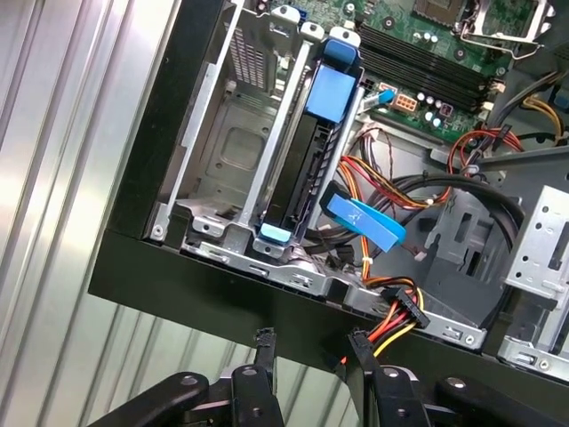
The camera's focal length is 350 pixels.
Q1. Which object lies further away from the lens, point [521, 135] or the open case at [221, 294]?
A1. Point [521, 135].

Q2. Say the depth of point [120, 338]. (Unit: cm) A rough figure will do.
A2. 35 cm.

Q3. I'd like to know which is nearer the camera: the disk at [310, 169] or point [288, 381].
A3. The disk at [310, 169].

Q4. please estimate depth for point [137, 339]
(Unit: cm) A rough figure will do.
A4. 36 cm.

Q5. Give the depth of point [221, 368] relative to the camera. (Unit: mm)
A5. 363 mm.

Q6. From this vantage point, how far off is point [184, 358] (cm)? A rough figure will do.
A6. 36 cm.

